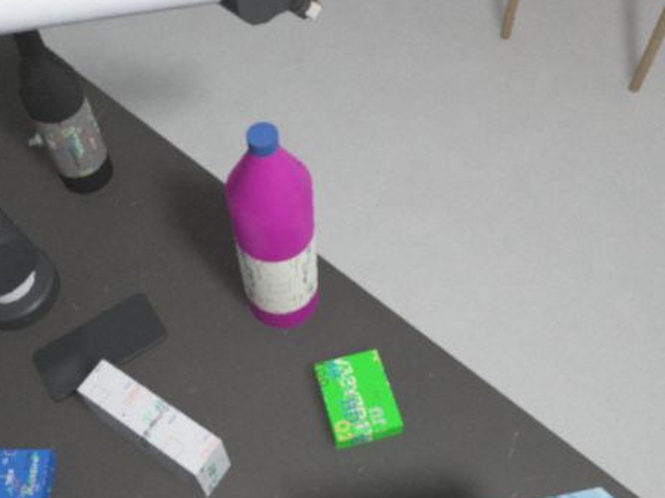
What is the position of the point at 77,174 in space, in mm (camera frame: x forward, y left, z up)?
(999, 348, 102)

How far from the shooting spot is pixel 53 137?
933 millimetres

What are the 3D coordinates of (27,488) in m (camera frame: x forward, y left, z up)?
(0.796, 0.331, -0.260)

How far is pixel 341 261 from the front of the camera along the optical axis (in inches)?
73.27

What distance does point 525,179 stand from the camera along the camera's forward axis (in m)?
1.99

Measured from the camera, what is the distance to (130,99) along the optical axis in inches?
84.93

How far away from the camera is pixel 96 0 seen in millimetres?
653

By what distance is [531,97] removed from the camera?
84.09 inches

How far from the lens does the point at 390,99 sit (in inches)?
84.30

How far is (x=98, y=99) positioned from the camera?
1134 millimetres

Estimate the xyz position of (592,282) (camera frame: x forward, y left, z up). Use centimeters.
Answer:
(183.0, -59.1, -7.4)

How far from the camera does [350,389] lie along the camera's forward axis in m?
0.86
